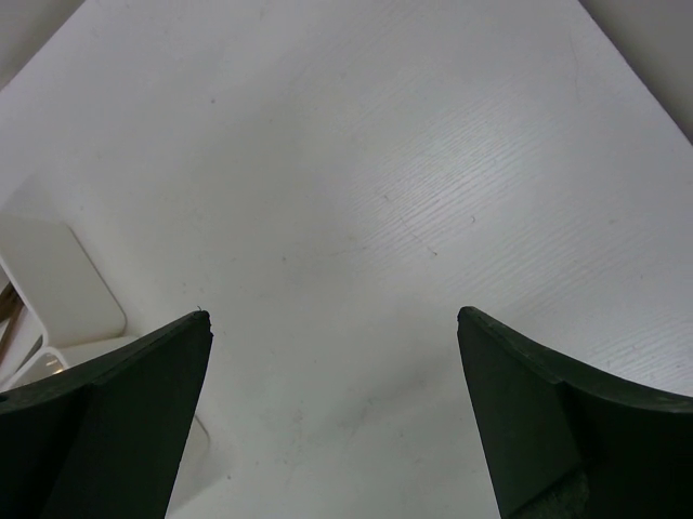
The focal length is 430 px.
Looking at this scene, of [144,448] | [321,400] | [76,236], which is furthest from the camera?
[76,236]

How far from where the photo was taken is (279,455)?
0.366 metres

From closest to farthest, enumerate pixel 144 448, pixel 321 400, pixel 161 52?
pixel 144 448, pixel 321 400, pixel 161 52

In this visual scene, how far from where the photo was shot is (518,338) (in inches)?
4.32

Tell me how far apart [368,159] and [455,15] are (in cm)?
12.3

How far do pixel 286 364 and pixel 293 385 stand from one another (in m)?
0.018

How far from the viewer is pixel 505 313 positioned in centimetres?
31.2

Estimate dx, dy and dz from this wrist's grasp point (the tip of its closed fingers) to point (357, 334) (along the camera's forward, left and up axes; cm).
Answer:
(19.4, -1.3, -3.8)

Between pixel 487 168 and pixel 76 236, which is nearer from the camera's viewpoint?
pixel 487 168

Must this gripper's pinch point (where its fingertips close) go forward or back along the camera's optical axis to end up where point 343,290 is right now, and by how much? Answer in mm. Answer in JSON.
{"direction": "forward", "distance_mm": 196}

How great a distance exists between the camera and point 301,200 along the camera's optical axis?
1.157 feet

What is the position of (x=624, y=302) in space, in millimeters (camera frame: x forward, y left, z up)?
(291, -189, -27)

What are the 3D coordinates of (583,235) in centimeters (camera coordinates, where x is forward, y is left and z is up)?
(29.6, -16.4, 1.9)

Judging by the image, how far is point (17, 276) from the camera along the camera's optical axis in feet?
1.065

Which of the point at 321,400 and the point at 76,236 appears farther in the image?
the point at 76,236

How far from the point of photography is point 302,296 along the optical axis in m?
0.355

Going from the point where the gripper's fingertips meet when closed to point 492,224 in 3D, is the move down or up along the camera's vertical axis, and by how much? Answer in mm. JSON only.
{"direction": "up", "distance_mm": 47}

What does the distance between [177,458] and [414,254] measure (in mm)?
240

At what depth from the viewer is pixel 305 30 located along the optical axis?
34.7 cm

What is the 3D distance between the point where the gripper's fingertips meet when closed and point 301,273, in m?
0.209

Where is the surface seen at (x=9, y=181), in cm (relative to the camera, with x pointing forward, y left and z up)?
(44.1, 35.4, 8.5)

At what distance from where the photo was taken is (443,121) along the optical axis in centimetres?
32.0

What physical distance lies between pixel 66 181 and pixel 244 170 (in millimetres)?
198

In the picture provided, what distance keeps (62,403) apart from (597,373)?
0.333 ft

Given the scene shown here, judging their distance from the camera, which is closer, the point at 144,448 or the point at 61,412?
the point at 61,412

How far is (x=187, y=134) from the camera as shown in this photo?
0.380 m

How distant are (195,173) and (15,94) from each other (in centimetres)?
23.3
